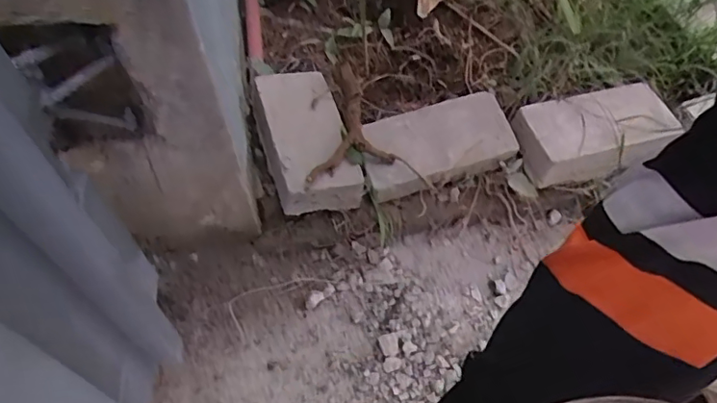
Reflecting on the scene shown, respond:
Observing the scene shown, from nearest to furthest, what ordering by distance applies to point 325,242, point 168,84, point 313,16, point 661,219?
point 661,219, point 168,84, point 325,242, point 313,16

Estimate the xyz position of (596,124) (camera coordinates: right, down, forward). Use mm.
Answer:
(282, -91, 655)

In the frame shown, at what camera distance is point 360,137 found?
0.62 metres

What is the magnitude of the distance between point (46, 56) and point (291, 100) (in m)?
0.31

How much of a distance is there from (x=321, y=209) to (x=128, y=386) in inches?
10.72

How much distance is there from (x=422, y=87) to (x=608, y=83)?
23.7cm

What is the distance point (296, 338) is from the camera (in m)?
0.61

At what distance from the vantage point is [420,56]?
30.13 inches

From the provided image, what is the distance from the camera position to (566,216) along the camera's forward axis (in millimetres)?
683

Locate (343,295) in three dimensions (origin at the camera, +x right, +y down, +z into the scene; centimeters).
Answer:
(-1.8, 10.8, 63.1)

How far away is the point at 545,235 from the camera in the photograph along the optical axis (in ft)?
2.19

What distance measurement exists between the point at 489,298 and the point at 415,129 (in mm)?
216

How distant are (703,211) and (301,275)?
0.47m

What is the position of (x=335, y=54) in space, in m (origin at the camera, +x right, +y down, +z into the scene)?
(-0.033, -0.210, 0.788)

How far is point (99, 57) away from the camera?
0.43 meters

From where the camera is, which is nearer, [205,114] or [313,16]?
[205,114]

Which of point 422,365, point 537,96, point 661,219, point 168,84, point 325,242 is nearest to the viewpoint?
point 661,219

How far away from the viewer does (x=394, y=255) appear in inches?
25.97

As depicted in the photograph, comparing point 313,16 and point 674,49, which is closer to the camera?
point 674,49

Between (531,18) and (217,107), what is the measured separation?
0.53 m

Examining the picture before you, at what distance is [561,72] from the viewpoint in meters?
0.73

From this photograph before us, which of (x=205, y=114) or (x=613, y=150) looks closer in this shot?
(x=205, y=114)

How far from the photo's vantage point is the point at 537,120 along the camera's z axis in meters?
0.66
